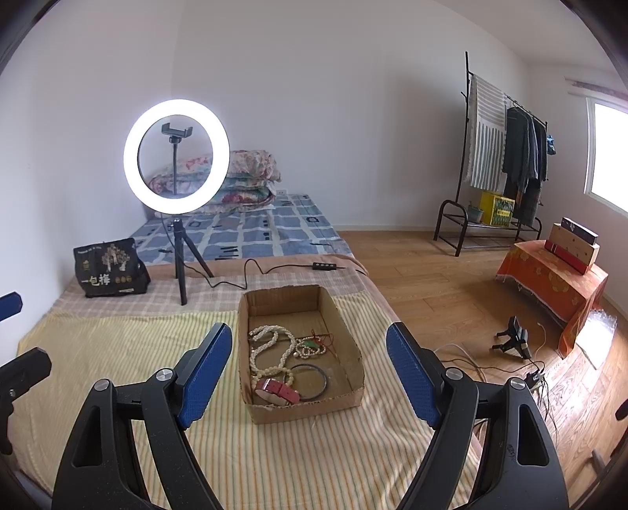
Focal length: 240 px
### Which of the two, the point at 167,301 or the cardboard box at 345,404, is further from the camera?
The point at 167,301.

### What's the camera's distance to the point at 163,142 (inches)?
49.4 in.

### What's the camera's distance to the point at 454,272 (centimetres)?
135.0 cm.

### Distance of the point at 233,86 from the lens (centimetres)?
128.0 cm.

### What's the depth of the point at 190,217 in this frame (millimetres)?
1143 mm.

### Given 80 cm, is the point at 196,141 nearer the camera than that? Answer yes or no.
No.

